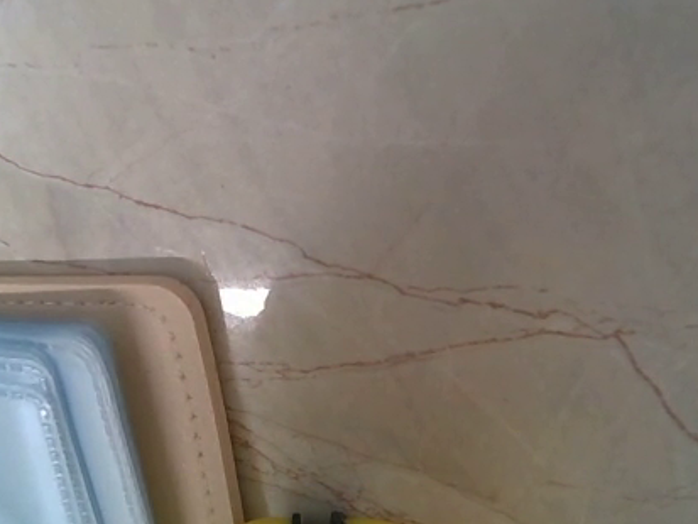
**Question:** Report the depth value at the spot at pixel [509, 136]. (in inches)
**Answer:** It's about 2.5 in away.

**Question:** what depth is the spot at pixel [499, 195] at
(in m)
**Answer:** The spot at pixel [499, 195] sits about 0.067 m away.

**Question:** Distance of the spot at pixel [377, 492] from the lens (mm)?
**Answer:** Around 85 mm.

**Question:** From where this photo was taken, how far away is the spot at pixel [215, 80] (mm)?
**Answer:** That's 69 mm.

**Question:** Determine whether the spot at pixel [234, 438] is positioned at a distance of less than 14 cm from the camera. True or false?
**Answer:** true

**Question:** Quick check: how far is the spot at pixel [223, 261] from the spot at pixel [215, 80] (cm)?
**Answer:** That's roughly 2.0 cm.

